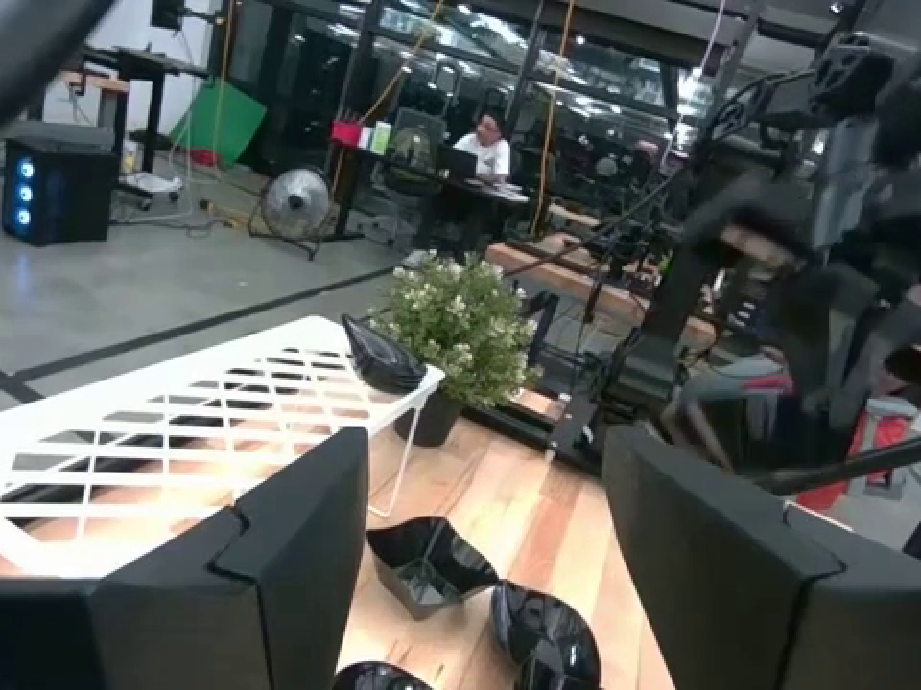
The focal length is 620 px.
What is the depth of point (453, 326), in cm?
61.1
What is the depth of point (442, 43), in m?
4.072
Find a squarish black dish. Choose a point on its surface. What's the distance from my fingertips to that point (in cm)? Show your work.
Where the fingertips would meet: at (492, 460), depth ≈ 11.0 cm
Squarish black dish: at (432, 566), depth ≈ 49.7 cm
Forward = object depth - fingertip depth = 49.7 - 11.0 = 38.7 cm
Right of the fingertips ≈ -1.1 cm
Down from the fingertips ≈ 15.3 cm
Distance = √(forward² + right² + down²) = √(38.7² + (-1.1)² + 15.3²) = 41.6 cm
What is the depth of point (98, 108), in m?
3.686
